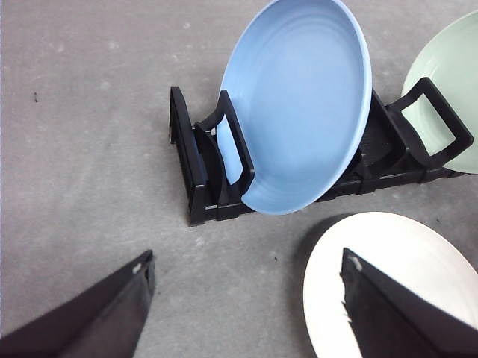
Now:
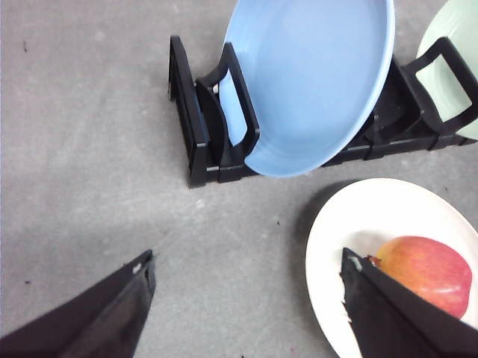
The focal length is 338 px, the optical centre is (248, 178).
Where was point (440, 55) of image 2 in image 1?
[422, 94]
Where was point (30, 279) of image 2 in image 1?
hidden
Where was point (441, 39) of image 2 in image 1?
[423, 79]
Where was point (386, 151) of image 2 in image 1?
[377, 185]
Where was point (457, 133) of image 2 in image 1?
[444, 166]
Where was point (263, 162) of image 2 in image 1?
[259, 199]
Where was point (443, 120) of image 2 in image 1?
[430, 154]
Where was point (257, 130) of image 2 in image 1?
[252, 171]
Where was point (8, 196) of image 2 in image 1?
[16, 239]
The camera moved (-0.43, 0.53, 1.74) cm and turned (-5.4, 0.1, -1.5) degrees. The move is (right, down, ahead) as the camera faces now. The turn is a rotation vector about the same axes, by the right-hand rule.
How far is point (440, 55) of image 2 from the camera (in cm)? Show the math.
Same point in image 1: (422, 94)
Lens distortion: small
Corrected for the turn = (422, 94) rotated by (5.4, -0.1, 1.5) degrees = (429, 64)
Disparity in x = 429 − 440 = -11 px
Pixels from centre = 429 − 248 = 181 px
Depth = (focal length × move right − pixels from centre × move ahead) ÷ disparity = (338 × (-0.43) − 181 × 1.74) ÷ (-11) = (-145.34 − 314.94) ÷ (-11) = -460.28 ÷ (-11) = 41.8 cm
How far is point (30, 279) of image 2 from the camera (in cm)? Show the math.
Same point in image 1: hidden, so can't triangulate
Depth by eye ≈ 27.1 cm
